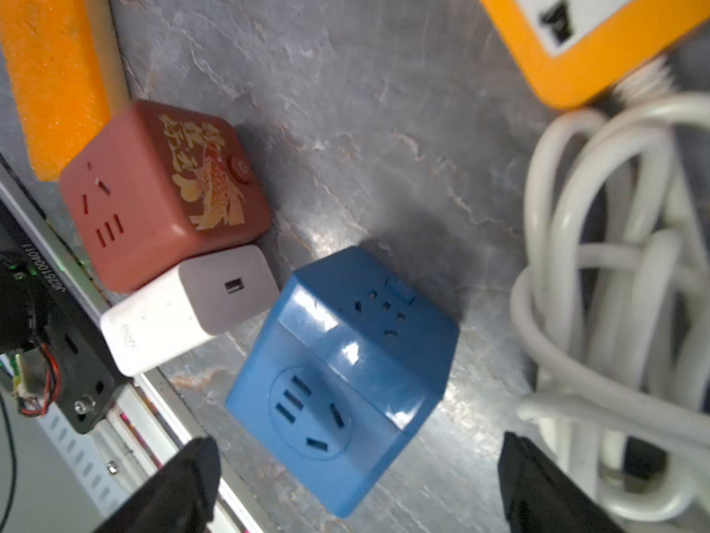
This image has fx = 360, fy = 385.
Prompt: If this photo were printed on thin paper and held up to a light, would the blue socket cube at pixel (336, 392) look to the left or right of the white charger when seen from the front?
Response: right

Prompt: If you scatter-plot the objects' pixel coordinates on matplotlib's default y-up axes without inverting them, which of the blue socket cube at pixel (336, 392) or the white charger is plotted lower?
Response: the white charger

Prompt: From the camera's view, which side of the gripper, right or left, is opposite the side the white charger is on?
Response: right

